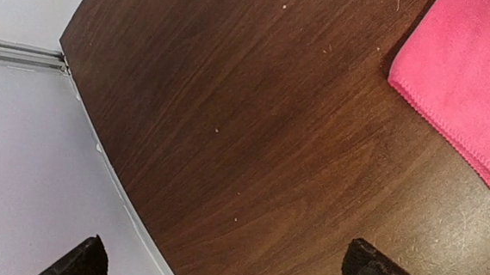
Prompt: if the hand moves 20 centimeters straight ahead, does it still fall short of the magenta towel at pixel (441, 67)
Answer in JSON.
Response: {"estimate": false}

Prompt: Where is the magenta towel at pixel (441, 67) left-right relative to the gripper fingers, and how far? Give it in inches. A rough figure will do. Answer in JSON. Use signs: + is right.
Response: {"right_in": 6}

